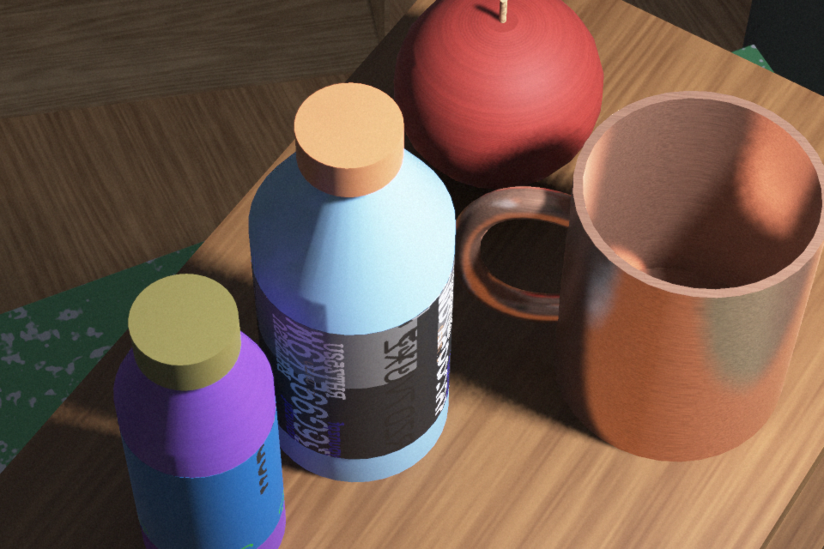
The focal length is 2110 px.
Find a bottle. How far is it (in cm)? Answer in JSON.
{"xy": [354, 289], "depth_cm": 59.4}
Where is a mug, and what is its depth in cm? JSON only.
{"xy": [680, 226], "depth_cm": 70.3}
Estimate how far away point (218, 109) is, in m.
2.508
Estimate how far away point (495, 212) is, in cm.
64.5
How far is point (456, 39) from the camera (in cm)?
70.3
